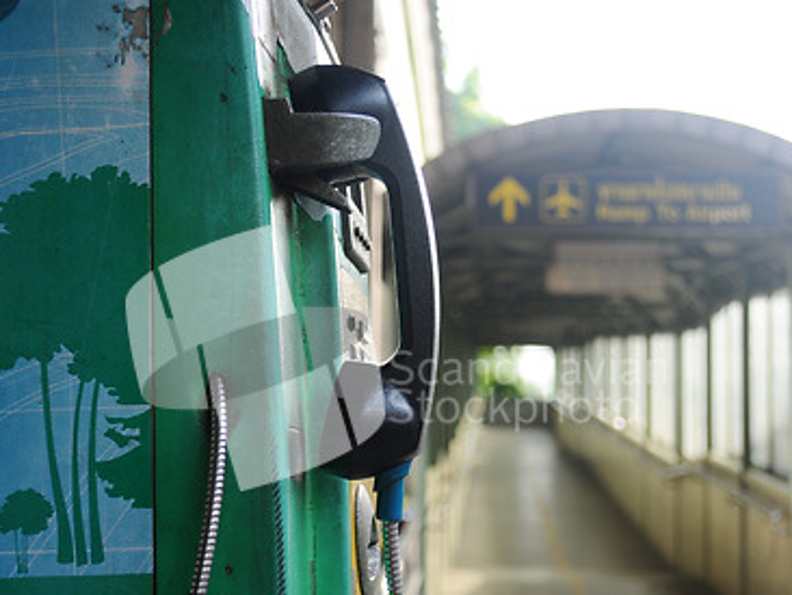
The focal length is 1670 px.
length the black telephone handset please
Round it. 21cm
